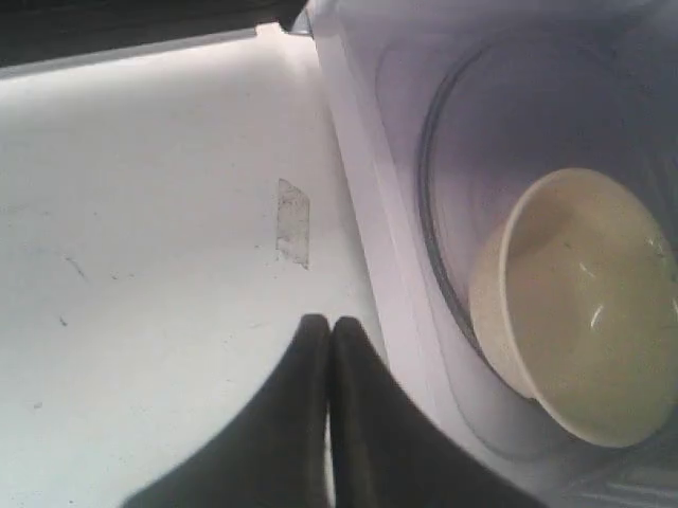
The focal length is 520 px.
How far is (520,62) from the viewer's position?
0.376 m

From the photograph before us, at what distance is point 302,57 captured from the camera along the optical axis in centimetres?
35.3

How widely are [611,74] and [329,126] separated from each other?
23.9cm

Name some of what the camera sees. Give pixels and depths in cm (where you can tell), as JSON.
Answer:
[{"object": "tape", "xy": [295, 220], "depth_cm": 30.5}, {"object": "glass turntable", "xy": [455, 159]}, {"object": "cream bowl", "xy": [584, 308], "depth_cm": 31.8}]

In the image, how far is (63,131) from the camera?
268 millimetres

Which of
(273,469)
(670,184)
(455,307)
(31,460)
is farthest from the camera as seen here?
(670,184)

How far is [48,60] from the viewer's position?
275 mm

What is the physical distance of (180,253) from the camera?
0.270 m

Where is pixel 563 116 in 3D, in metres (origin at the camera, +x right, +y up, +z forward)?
(0.161, 0.082, 0.376)

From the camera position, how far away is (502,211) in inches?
12.69

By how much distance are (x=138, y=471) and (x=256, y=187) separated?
15.5 cm

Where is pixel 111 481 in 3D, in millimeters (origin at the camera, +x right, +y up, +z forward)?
(-95, -106, 223)

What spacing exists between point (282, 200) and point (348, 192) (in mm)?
45

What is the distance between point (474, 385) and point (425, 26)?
0.225 m

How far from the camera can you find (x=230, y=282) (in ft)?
0.905

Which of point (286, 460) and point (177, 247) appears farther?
point (177, 247)

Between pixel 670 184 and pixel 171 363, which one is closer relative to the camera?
pixel 171 363

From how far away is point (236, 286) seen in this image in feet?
0.908
